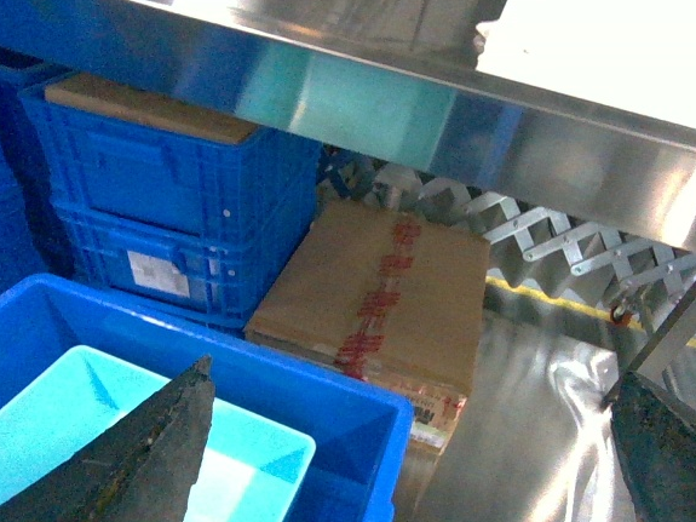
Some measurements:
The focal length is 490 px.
Depth of the spot at (128, 503) from the viewer? [millimetres]
72 millimetres

How far off is the spot at (42, 72) from the spot at (322, 499)? [millimetres]
702 millimetres

Quick one: depth of the spot at (615, 356)? [millimetres]
1086 millimetres

Find how much deeper the spot at (456, 251) is than the spot at (195, 214) in this image. [millimetres]
322 millimetres

What depth would a depth sensor at the camera report for the spot at (42, 72)? [millimetres]
713 millimetres

